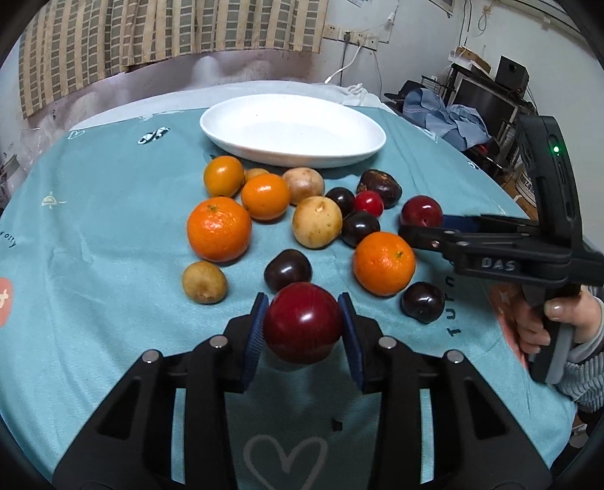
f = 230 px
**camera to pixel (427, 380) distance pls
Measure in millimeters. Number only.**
60

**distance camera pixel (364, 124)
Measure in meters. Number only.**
0.326

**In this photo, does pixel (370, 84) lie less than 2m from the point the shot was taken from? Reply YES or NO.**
YES

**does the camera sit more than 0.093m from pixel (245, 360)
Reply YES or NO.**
NO

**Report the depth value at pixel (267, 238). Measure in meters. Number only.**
0.178

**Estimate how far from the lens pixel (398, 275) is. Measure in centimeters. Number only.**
13.7

